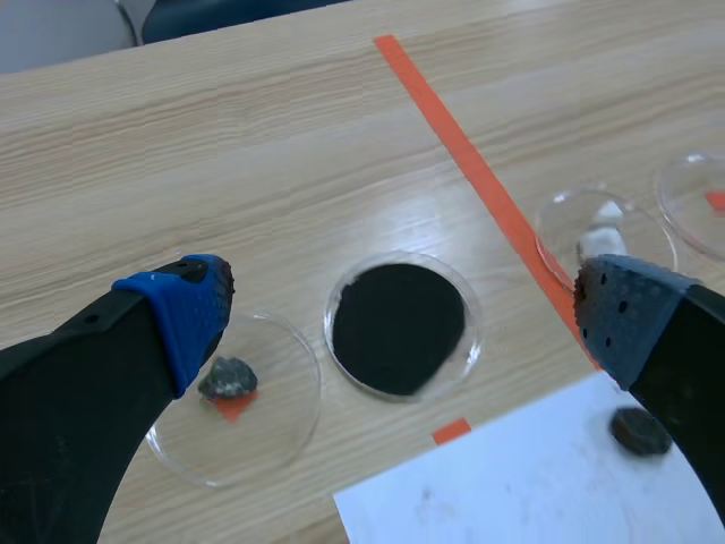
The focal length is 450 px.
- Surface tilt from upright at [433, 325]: 89°
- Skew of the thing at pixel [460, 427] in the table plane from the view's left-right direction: 25°
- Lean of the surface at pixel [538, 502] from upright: 90°
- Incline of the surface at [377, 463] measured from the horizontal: 0°
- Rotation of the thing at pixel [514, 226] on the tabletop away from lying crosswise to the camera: 69°
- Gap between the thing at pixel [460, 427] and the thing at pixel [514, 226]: 88 millimeters
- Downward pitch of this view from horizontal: 59°
